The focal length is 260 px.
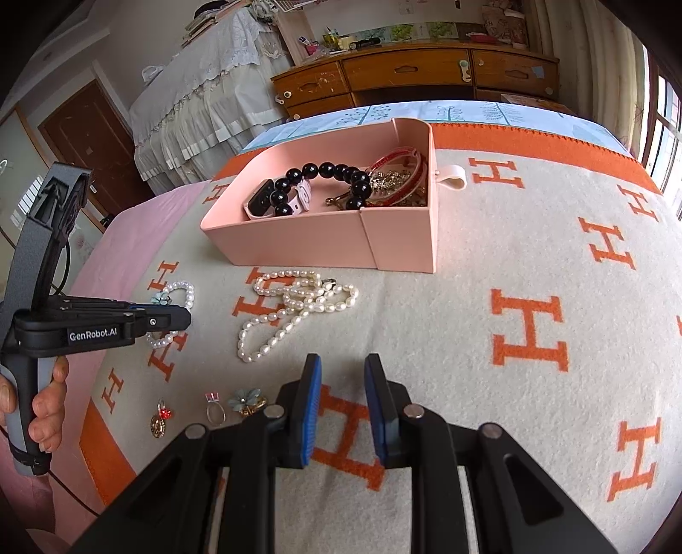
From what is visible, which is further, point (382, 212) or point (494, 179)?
point (494, 179)

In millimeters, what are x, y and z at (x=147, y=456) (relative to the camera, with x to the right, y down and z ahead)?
(-156, 130, 134)

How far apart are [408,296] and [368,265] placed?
3.4cm

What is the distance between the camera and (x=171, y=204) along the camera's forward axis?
2.478ft

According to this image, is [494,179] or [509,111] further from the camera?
[509,111]

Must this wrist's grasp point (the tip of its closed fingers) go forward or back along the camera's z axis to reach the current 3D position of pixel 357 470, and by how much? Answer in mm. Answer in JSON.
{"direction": "back", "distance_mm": 27}

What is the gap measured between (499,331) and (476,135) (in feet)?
0.759

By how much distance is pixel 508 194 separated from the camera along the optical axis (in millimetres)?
165

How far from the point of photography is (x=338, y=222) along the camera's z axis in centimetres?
13.6

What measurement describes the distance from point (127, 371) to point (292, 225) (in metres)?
0.232

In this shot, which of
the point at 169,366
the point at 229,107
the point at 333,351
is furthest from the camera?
the point at 229,107

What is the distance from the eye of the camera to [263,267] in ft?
0.655

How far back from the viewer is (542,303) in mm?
115

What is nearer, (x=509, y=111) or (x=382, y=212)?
(x=382, y=212)

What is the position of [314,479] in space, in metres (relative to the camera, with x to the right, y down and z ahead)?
(-0.014, 0.092, 0.105)

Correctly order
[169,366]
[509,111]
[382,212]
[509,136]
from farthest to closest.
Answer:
[509,111] → [509,136] → [169,366] → [382,212]

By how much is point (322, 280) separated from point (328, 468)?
115 millimetres

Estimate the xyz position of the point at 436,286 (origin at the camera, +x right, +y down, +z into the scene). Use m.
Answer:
(0.055, -0.004, 0.144)

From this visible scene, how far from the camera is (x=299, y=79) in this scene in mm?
817

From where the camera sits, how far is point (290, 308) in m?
0.166

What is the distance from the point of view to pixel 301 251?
170 mm

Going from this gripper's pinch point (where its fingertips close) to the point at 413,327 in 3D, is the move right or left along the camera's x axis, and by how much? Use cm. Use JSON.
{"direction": "right", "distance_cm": 3.7}

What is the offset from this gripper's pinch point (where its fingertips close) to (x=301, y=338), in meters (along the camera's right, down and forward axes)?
(-0.025, -0.010, 0.024)

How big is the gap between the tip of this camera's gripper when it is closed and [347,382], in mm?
10

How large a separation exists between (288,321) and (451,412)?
0.361 feet

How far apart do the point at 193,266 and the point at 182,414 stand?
153 millimetres

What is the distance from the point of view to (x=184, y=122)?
3.468ft
